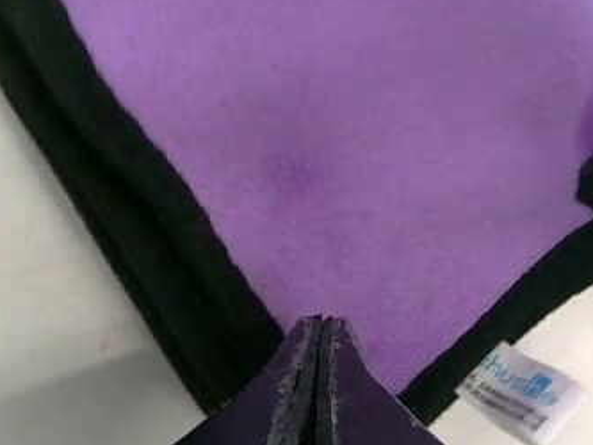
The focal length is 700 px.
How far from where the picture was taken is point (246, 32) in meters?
0.153

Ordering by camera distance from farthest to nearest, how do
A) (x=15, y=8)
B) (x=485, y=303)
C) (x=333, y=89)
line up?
(x=485, y=303), (x=333, y=89), (x=15, y=8)

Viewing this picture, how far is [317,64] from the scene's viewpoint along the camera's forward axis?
16.1 centimetres

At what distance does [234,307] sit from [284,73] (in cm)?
5.3

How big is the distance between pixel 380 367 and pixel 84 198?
8.2cm

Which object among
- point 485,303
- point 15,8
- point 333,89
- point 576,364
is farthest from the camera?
point 576,364

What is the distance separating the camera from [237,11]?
15.1 centimetres

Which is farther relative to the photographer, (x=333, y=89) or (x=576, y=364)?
(x=576, y=364)

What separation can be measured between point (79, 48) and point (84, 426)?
0.082 meters

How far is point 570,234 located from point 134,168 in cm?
12.5

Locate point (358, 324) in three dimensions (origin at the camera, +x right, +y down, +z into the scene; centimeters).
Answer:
(1.6, 2.5, 17.2)

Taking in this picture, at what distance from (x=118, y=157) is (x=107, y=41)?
0.077ft

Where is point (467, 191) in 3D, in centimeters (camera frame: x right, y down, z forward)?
(4.6, -0.8, 18.3)

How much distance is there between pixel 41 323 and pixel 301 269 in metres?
0.058

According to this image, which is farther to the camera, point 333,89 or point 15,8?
point 333,89

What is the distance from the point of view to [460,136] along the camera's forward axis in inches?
7.09

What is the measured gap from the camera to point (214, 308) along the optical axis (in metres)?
0.155

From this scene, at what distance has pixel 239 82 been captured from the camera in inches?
6.06

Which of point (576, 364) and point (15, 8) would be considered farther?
point (576, 364)

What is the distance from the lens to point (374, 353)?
0.575 ft

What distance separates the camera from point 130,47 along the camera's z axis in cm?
14.5

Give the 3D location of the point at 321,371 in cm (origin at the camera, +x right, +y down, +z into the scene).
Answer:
(0.4, 2.5, 11.7)

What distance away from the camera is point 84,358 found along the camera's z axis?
15.9 centimetres
